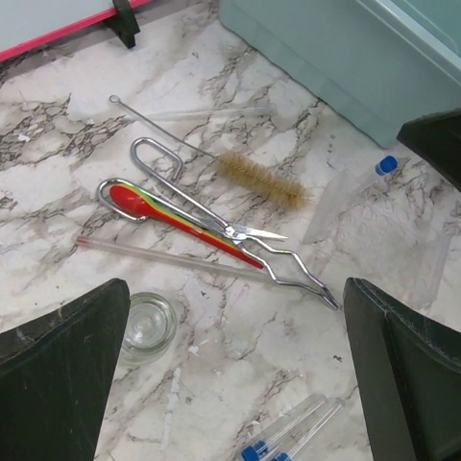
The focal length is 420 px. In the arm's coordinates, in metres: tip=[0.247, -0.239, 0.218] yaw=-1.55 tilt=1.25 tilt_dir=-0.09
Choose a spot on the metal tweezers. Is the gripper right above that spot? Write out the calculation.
Metal tweezers: pixel (232, 234)
Spot straight below the gripper: (161, 345)
Offset right in the image ≈ 0.053 m
Offset up in the image ≈ 0.096 m
Image right, in the arm's axes = (cos(yaw), sin(yaw)) = (cos(-1.55), sin(-1.55)) = (0.021, -1.000)
Image up, in the arm's axes = (-sin(yaw), cos(yaw)) = (1.000, 0.021)
Move = offset right × image right + offset up × image up = 0.053 × (0.021, -1.000) + 0.096 × (1.000, 0.021) = (0.097, -0.051) m
Target = tip + move = (0.247, -0.239) + (0.097, -0.051) = (0.344, -0.290) m
Length of the move = √(0.097² + (-0.051)²) = 0.110 m
Lined up (within 0.02 m)? 0.110 ≥ 0.02, so no
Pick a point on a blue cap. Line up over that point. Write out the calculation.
Blue cap: pixel (388, 163)
Spot straight below the gripper: (161, 345)
Offset right in the image ≈ 0.166 m
Offset up in the image ≈ 0.147 m
Image right, in the arm's axes = (cos(yaw), sin(yaw)) = (cos(-1.55), sin(-1.55)) = (0.021, -1.000)
Image up, in the arm's axes = (-sin(yaw), cos(yaw)) = (1.000, 0.021)
Move = offset right × image right + offset up × image up = 0.166 × (0.021, -1.000) + 0.147 × (1.000, 0.021) = (0.150, -0.163) m
Target = tip + move = (0.247, -0.239) + (0.150, -0.163) = (0.397, -0.402) m
Length of the move = √(0.150² + (-0.163)²) = 0.222 m
Already lined up (within 0.02 m)? 0.222 ≥ 0.02, so no
